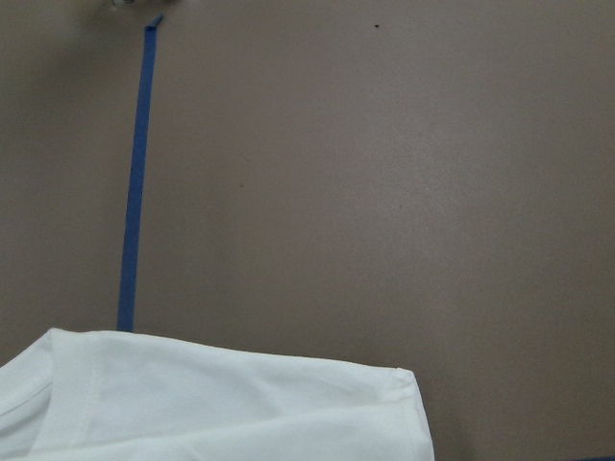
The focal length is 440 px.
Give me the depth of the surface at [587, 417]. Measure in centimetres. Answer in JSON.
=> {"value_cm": 23.7}
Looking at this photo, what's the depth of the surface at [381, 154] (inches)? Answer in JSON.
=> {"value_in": 12.2}
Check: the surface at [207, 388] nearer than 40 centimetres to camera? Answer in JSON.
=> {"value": true}
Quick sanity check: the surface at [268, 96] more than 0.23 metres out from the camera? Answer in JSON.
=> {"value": true}
